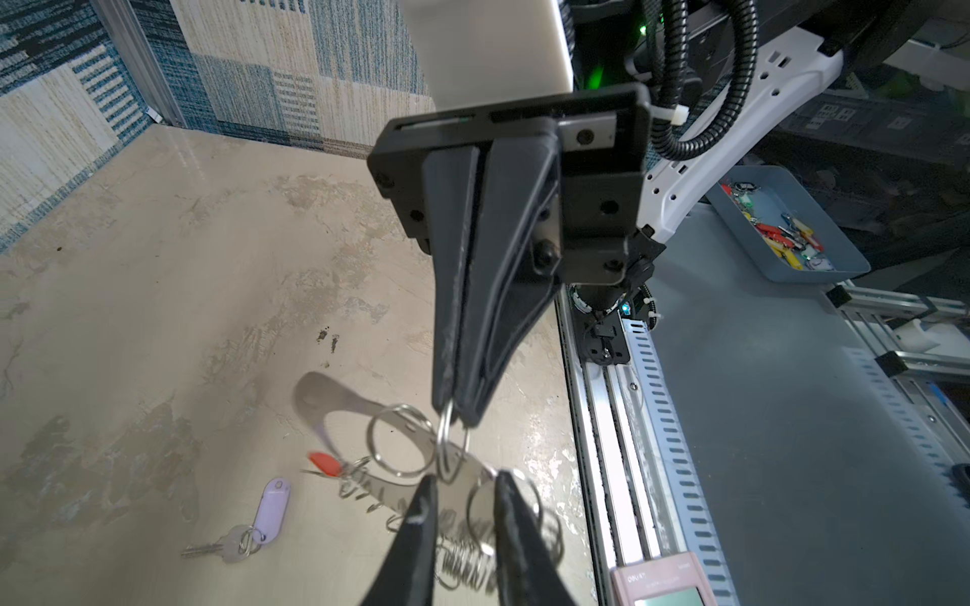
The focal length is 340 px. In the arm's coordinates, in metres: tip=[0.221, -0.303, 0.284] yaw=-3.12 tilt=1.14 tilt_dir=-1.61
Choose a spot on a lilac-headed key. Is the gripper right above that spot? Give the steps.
Lilac-headed key: at (270, 508)
Spot straight below the gripper: (430, 550)
Error right in the image ≈ -0.145 m
Error up in the image ≈ 0.028 m
Image right, in the arm's axes = (cos(yaw), sin(yaw)) = (cos(-3.12), sin(-3.12)) = (-1.000, -0.022)
Image up, in the arm's axes = (-sin(yaw), cos(yaw)) = (0.022, -1.000)
Move = error right · image right + error up · image up = -0.145 · (-1.000, -0.022) + 0.028 · (0.022, -1.000) = (0.146, -0.025) m
Target = tip + move = (0.221, -0.303) + (0.146, -0.025) = (0.367, -0.328) m
Distance to move = √(0.146² + (-0.025)²) = 0.148 m
Lined up (within 0.02 m)? 0.148 ≥ 0.02, so no
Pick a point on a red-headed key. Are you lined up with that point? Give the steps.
Red-headed key: at (324, 462)
Spot straight below the gripper: (430, 550)
Error right in the image ≈ -0.109 m
Error up in the image ≈ 0.065 m
Image right, in the arm's axes = (cos(yaw), sin(yaw)) = (cos(-3.12), sin(-3.12)) = (-1.000, -0.022)
Image up, in the arm's axes = (-sin(yaw), cos(yaw)) = (0.022, -1.000)
Move = error right · image right + error up · image up = -0.109 · (-1.000, -0.022) + 0.065 · (0.022, -1.000) = (0.110, -0.063) m
Target = tip + move = (0.221, -0.303) + (0.110, -0.063) = (0.331, -0.366) m
Distance to move = √(0.110² + (-0.063)²) = 0.127 m
Lined up (within 0.02 m)? 0.127 ≥ 0.02, so no
